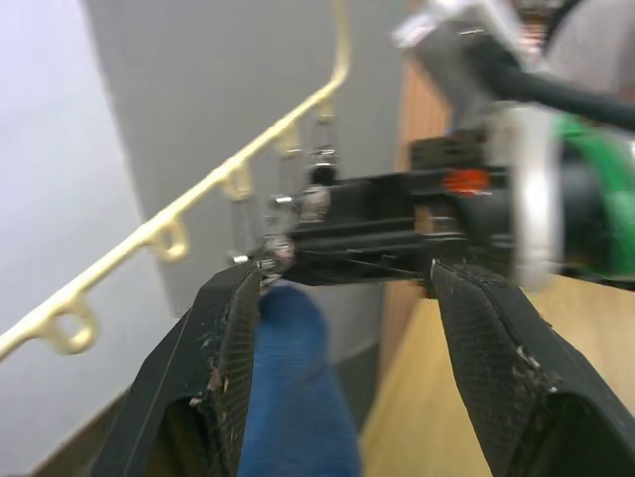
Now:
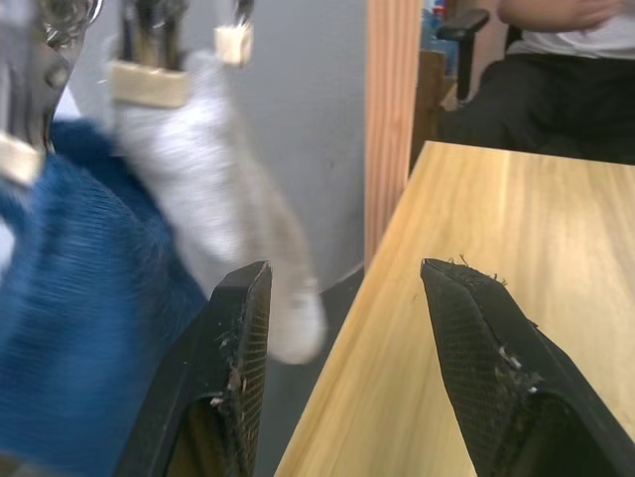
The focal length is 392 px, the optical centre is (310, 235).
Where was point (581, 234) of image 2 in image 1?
hidden
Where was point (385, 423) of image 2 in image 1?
out of view
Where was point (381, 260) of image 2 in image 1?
[395, 365]
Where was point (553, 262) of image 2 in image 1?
hidden
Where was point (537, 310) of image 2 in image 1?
hidden
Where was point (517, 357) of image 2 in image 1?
on the gripper
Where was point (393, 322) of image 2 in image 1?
[404, 425]
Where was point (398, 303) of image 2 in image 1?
[408, 407]
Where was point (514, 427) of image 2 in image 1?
on the gripper
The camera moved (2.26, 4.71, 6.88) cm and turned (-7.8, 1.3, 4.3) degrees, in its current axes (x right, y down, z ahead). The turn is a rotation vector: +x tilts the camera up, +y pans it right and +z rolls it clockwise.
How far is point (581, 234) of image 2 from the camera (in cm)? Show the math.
Match in image 1: hidden, so can't triangulate
Estimated depth ≈ 31.6 cm
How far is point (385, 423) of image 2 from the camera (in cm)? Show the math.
Match in image 1: out of view, so can't triangulate
Estimated depth ≈ 22.7 cm
